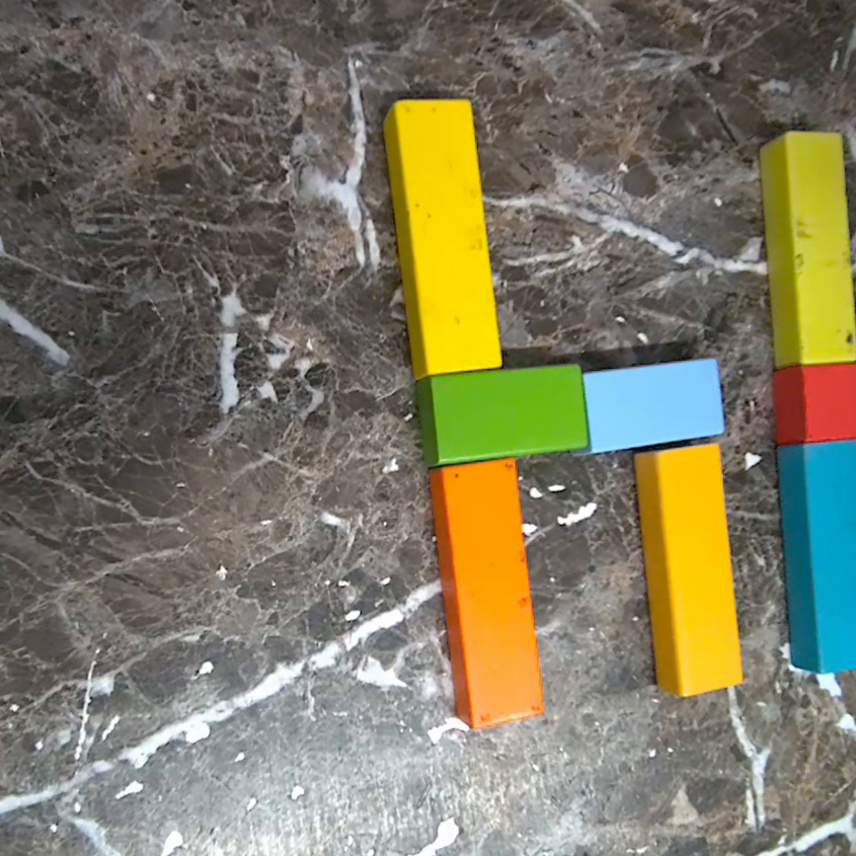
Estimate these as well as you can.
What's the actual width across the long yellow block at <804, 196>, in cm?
3.4 cm
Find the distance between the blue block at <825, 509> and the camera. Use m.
0.283 m
